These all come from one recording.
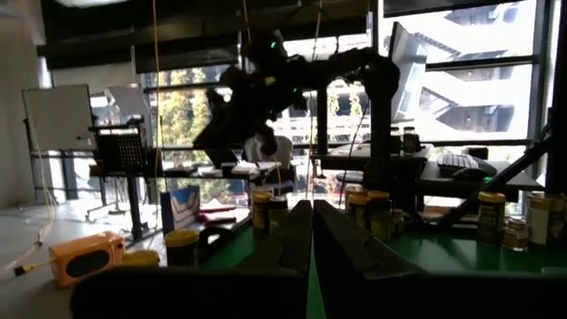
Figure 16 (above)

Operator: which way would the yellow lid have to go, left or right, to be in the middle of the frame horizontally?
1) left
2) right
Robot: 2
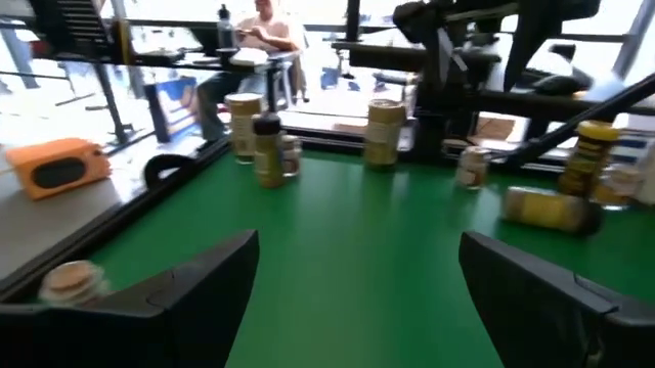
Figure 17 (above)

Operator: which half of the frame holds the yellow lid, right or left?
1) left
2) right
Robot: 2
